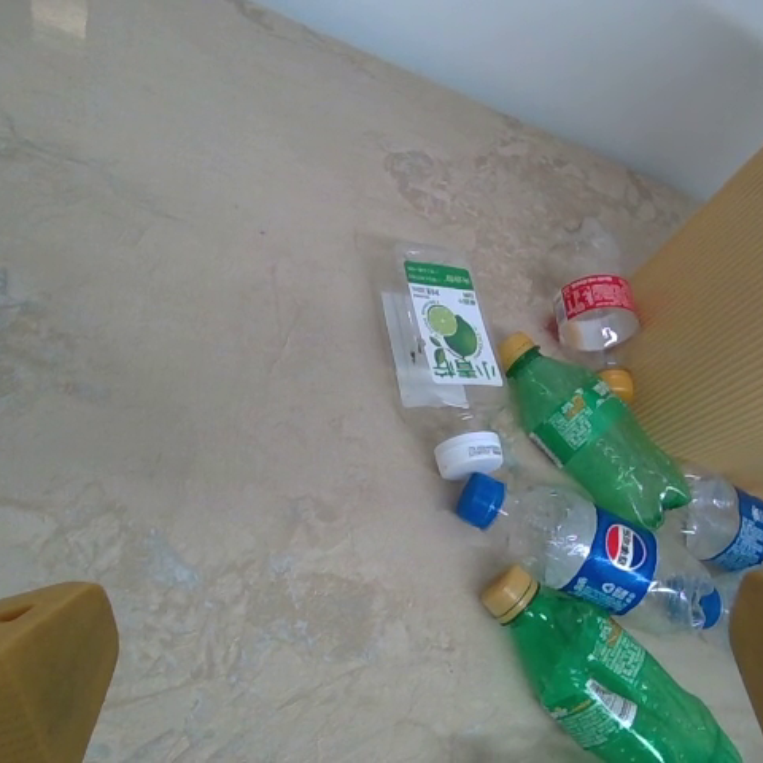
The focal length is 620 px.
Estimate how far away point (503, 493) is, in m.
0.363
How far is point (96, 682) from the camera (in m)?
0.090
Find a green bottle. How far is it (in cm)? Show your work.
Pixel: (596, 679)
Edge pixels: (564, 728), (640, 646)
Span in pixels = √((640 - 564)² + (728 - 646)²) = 112 px
Physical span ≈ 6.3 cm
Distance = focal length × physical span / span in pixels = 620 × 6.3 / 112 = 34.9 cm
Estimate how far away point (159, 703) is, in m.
0.266
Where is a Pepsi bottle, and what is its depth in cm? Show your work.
Pixel: (585, 552)
Edge pixels: (571, 595), (611, 515)
Span in pixels = √((611 - 571)² + (595 - 515)²) = 89 px
Physical span ≈ 5.1 cm
Distance = focal length × physical span / span in pixels = 620 × 5.1 / 89 = 35.5 cm
